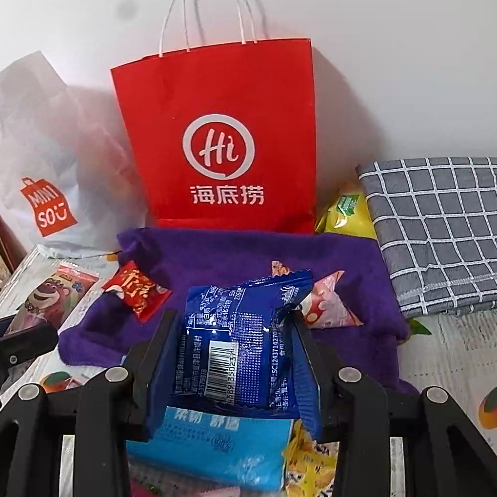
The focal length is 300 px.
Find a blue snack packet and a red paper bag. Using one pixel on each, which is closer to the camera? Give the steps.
Blue snack packet: pixel (233, 348), depth ≈ 9.9 cm
Red paper bag: pixel (220, 121), depth ≈ 31.4 cm
Compare the depths: 9.9 < 31.4
Closer: blue snack packet
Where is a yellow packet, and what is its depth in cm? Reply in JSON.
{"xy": [347, 216], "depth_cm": 38.5}
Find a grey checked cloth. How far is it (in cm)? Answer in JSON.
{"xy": [461, 231], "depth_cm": 33.1}
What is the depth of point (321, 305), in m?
0.284
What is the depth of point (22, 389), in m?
0.061
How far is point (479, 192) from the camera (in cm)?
34.4
